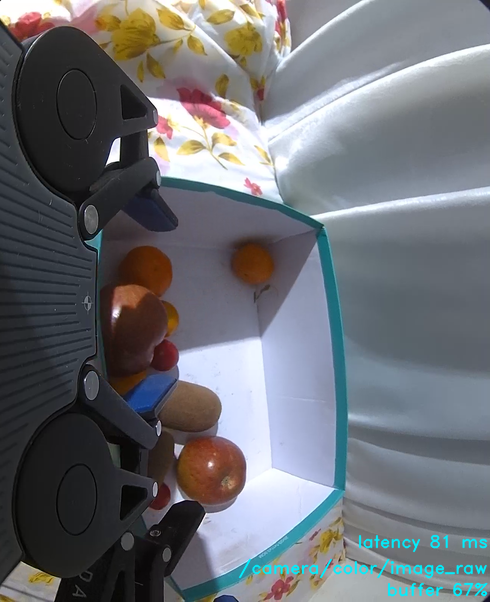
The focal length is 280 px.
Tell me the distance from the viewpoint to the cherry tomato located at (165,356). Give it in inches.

9 inches

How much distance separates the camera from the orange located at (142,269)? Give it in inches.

8 inches

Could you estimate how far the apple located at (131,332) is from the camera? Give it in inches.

7 inches

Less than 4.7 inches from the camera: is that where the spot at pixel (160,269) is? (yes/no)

no

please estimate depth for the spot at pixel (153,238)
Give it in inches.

10 inches

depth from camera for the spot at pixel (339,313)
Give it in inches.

10 inches

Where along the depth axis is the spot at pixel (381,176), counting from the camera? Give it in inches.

11 inches

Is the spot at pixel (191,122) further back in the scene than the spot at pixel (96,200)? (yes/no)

yes

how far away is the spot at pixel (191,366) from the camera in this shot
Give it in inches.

10 inches

